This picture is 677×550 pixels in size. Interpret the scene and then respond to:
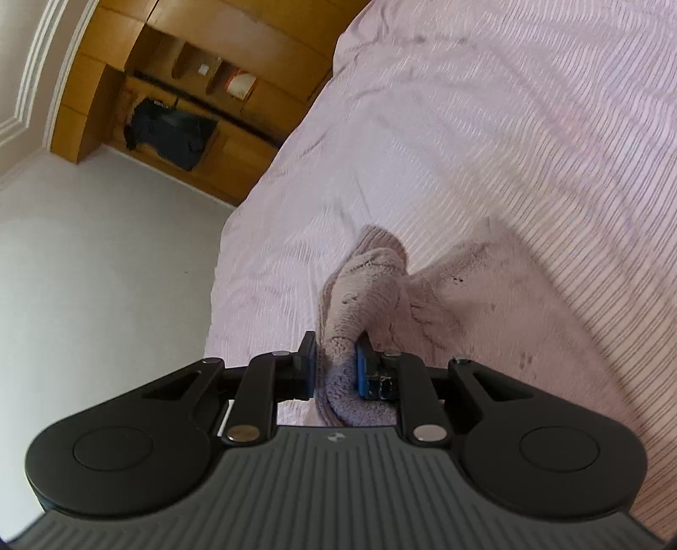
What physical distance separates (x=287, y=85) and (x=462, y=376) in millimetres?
2605

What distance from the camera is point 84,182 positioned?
2.233 metres

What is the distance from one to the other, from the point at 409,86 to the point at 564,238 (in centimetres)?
41.6

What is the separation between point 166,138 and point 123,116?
77.8 centimetres

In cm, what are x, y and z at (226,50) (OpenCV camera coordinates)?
(-89.5, -170.6, 187.5)

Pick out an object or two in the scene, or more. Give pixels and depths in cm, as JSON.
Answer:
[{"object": "white wall", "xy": [106, 275], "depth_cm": 190.3}]

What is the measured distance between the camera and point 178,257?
2.426m

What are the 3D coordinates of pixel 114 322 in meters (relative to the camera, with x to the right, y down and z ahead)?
(-1.571, 0.357, 1.748)

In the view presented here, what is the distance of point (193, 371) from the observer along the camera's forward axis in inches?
3.19

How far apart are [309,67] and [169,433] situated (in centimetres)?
260.0

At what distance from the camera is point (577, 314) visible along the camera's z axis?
168 mm

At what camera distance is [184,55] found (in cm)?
217.0

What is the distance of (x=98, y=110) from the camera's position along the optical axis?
2206 millimetres

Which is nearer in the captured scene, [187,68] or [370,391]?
[370,391]

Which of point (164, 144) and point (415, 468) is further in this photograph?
point (164, 144)

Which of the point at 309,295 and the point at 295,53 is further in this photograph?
the point at 295,53

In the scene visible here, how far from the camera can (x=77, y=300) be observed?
1646mm

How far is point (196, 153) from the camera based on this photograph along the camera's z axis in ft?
8.772
